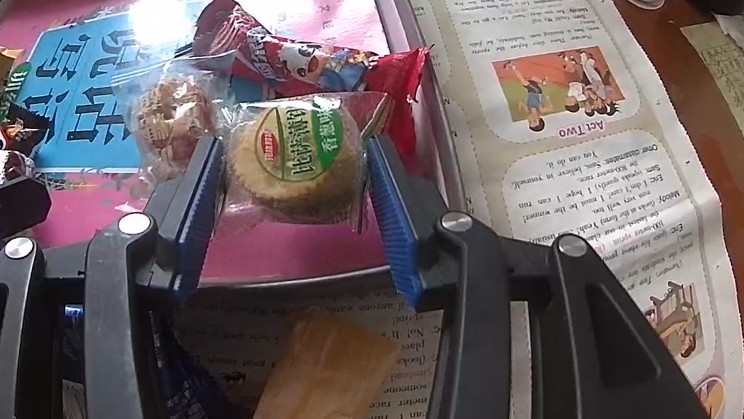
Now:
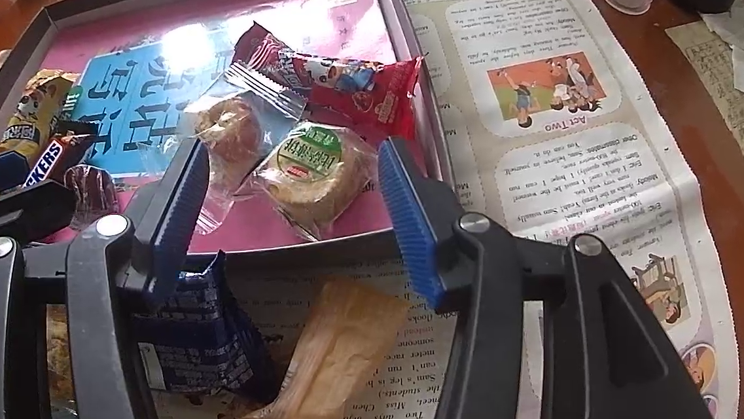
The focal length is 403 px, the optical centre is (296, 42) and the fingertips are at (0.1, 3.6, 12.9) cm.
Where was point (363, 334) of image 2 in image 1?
[342, 386]
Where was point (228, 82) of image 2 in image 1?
[188, 64]
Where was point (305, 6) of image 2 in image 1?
out of view
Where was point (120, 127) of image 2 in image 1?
[65, 112]
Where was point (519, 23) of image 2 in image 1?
[526, 10]
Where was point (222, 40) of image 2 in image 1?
[185, 14]
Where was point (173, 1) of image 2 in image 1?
out of view
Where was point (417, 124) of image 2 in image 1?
[417, 133]
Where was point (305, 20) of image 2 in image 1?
out of view
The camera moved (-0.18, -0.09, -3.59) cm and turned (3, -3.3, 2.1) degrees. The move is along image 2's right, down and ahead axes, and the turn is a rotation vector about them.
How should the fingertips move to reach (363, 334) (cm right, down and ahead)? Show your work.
Same point in image 1: (342, 386)
Lens distortion: too large to triangulate
Depth by eye ≈ 11.2 cm
Right of the camera ≈ 2.3 cm
Down from the camera ≈ 10.2 cm
From the fingertips = (right, down, depth) - fingertips = (2.3, 10.2, 11.2) - (0.1, 3.6, 12.9) = (2.2, 6.6, -1.7) cm
Would closing now pinch that exact spot? no
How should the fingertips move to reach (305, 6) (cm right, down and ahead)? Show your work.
Same point in image 1: out of view, so can't triangulate
Depth by eye ≈ 27.6 cm
Right of the camera = (x - centre x) * depth / focal length = (305 - 296) * 27.6 / 403 = 0.6 cm
Down from the camera = (y - centre y) * depth / focal length = (6 - 42) * 27.6 / 403 = -2.5 cm
From the fingertips = (right, down, depth) - fingertips = (0.6, -2.5, 27.6) - (0.1, 3.6, 12.9) = (0.5, -6.1, 14.7) cm
Would closing now pinch that exact spot? no
